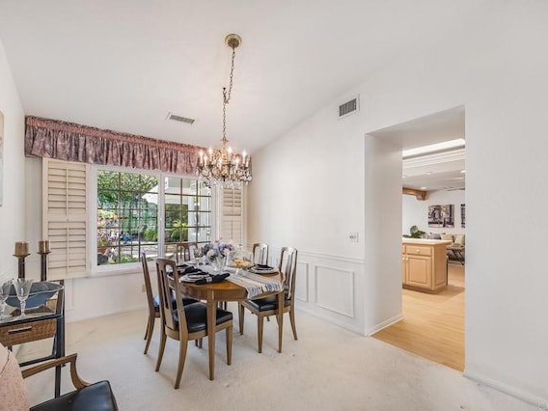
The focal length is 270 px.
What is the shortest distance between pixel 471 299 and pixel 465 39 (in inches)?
92.5

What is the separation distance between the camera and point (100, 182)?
385cm

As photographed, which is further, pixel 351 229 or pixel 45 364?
pixel 351 229

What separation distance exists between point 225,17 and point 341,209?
7.98 feet

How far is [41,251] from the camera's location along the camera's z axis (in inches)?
112

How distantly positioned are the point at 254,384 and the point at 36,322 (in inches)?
64.7

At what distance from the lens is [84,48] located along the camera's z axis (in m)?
2.41

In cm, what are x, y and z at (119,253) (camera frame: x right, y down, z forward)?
(-231, 71, 399)

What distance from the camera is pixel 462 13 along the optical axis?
2.44m

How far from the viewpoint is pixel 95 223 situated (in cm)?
375

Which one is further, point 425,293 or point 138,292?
point 425,293

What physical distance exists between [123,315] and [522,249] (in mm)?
4506

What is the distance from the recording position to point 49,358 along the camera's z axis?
6.47 ft

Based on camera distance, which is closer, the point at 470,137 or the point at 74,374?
the point at 74,374

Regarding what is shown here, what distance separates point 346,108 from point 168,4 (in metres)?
2.26

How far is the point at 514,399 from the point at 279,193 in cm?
346

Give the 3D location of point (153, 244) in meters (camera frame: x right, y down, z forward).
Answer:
(-1.91, 0.62, 4.28)

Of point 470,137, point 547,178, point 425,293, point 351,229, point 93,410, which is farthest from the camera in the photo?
point 425,293

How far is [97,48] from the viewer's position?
2434mm

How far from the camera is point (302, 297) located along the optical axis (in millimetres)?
4067

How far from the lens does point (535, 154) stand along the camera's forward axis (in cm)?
215

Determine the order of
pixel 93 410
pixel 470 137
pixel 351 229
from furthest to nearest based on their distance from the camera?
1. pixel 351 229
2. pixel 470 137
3. pixel 93 410

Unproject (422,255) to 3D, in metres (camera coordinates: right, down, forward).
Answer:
(2.74, 0.92, 5.10)
